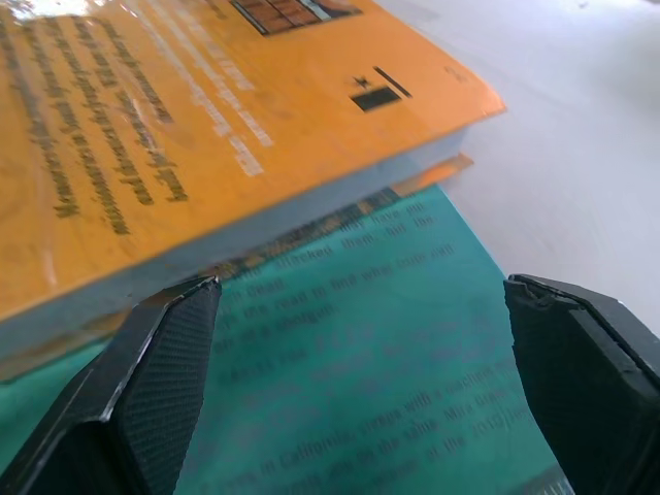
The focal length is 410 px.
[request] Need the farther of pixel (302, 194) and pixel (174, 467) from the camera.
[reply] pixel (302, 194)
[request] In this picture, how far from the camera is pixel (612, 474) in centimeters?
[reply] around 6.2 centimeters
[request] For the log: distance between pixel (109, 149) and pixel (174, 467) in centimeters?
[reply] around 8.5 centimeters
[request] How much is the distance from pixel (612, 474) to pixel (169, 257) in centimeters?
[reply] around 9.6 centimeters
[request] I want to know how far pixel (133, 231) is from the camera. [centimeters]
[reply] around 9.8 centimeters
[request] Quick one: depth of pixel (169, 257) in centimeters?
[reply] around 9.9 centimeters
